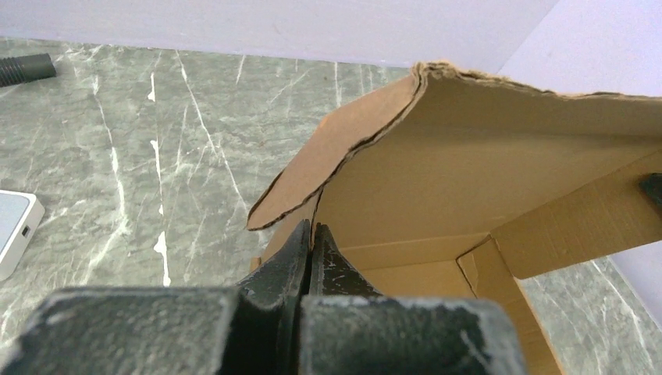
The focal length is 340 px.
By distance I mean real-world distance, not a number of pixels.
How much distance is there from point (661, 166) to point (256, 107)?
1.313 feet

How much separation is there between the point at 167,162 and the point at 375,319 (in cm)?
37.6

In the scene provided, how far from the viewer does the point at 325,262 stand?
0.096 meters

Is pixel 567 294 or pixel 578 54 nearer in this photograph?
pixel 567 294

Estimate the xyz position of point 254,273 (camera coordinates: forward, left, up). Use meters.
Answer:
(0.089, 0.020, -0.022)

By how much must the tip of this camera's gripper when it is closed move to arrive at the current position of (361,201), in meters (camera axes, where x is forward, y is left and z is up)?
(0.050, -0.025, 0.011)

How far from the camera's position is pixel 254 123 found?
42.9 cm

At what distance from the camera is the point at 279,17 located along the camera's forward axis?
472mm

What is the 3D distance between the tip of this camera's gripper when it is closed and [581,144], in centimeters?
16.5

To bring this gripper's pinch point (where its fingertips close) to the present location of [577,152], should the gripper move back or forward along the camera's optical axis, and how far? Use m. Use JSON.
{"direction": "forward", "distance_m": 0.054}

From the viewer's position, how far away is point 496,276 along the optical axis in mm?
342

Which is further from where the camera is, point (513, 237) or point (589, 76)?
point (589, 76)

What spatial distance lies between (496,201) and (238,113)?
0.317 meters

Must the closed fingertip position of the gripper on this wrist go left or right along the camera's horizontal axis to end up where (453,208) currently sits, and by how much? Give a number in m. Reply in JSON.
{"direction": "right", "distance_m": 0.096}

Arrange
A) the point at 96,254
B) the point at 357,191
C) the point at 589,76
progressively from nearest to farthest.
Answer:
the point at 357,191
the point at 96,254
the point at 589,76

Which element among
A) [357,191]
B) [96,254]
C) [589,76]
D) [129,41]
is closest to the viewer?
[357,191]

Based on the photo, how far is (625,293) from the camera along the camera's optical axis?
47.7 centimetres

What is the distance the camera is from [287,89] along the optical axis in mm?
483

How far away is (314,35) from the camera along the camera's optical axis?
1.683 ft

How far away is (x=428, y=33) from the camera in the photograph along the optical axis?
577 mm

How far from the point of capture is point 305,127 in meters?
0.453

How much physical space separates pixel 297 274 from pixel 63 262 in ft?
0.948

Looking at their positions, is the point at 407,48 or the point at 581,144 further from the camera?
the point at 407,48

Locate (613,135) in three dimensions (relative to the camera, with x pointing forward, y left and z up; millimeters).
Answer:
(191, -162, 31)

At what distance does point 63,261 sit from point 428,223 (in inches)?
11.85

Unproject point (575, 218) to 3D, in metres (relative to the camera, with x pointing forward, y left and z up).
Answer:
(0.272, -0.200, -0.023)
